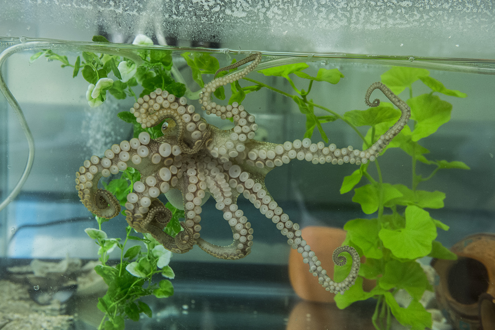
Q: Camera-to-green foliage cluster at 400,203 range?
A: approximately 53.4 cm
Q: Find the distance between the surface at 130,279 and the camera.
A: approximately 51.3 cm
Q: Checking: how far is the green plastic plant at 133,258 from my camera right now?
A: approximately 53.3 cm
Q: What's the range from the camera to the clay pot at 324,255?
A: approximately 53.0 cm
